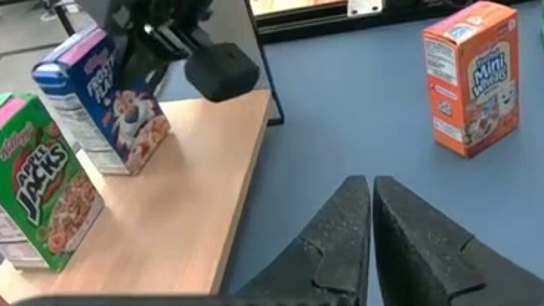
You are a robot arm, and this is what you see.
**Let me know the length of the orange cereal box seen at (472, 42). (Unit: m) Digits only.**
0.130

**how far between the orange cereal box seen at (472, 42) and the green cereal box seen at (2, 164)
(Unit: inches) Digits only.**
13.9

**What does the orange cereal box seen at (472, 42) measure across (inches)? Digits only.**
3.2

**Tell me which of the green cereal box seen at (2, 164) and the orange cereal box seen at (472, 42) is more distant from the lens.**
orange cereal box

